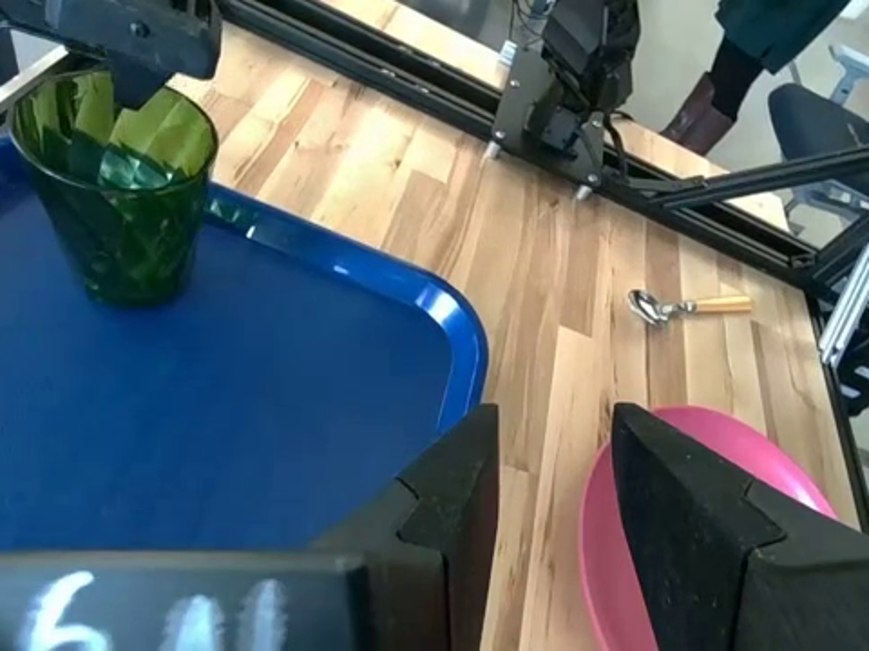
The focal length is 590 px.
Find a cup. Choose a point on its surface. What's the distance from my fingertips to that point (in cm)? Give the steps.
Where the fingertips would meet: pixel (563, 433), depth ~ 11.0 cm
Cup: pixel (116, 160), depth ~ 33.7 cm
Ahead = object depth - fingertip depth = 33.7 - 11.0 = 22.7 cm
Right of the fingertips ~ -23.8 cm
Down from the fingertips ~ -11.8 cm
Distance = sqrt(ahead**2 + right**2 + down**2) = sqrt(22.7**2 + (-23.8)**2 + (-11.8)**2) = 34.9 cm
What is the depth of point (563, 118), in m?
0.586
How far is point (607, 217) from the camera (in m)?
0.635
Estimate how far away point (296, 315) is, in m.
0.411
